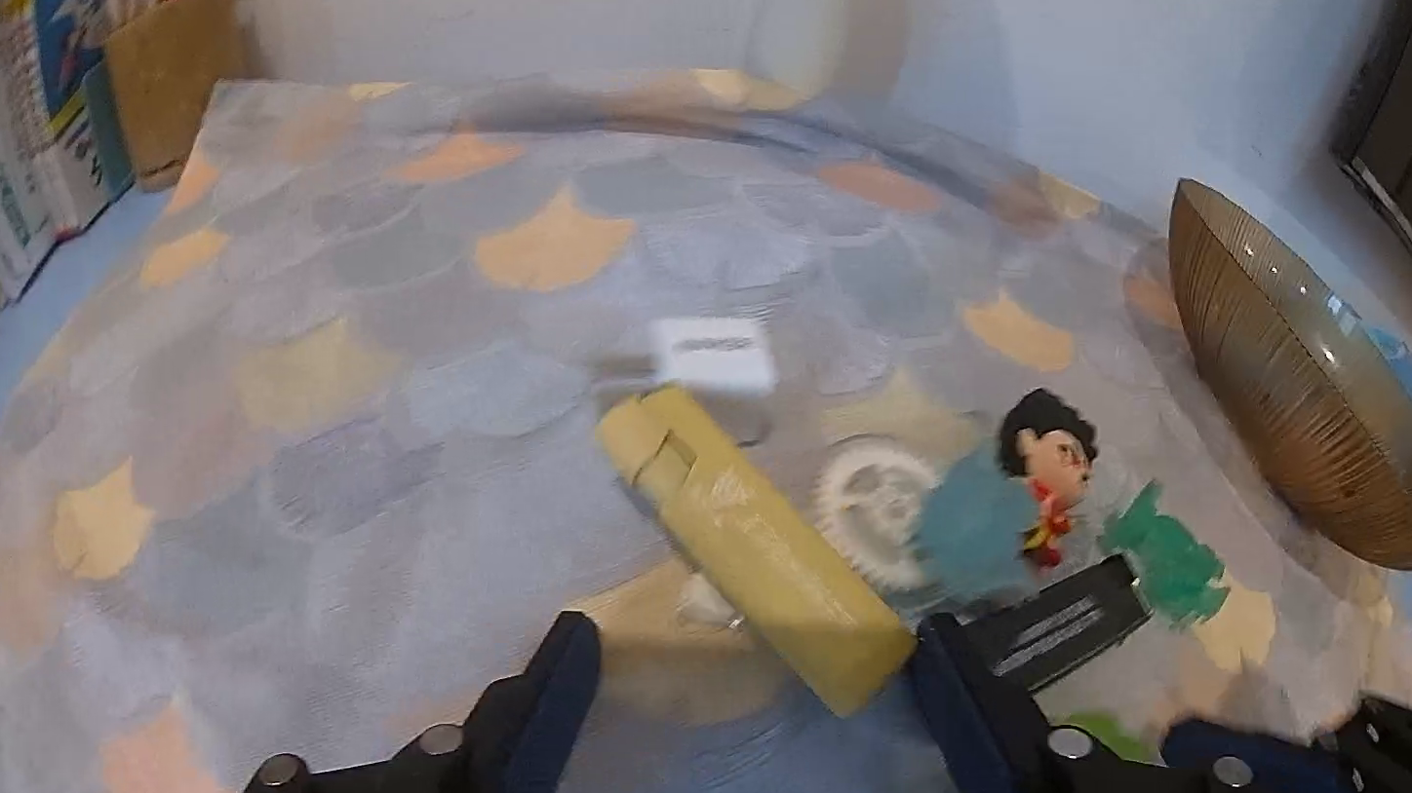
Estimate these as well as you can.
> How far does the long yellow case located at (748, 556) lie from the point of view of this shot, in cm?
~11.7 centimetres
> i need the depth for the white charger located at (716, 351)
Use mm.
~147 millimetres
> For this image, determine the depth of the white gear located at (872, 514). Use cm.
~14.4 centimetres
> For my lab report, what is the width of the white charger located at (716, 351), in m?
~0.031 metres
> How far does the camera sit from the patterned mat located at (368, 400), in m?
~0.146 metres
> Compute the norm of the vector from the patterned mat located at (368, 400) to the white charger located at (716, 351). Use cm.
~10.2 centimetres
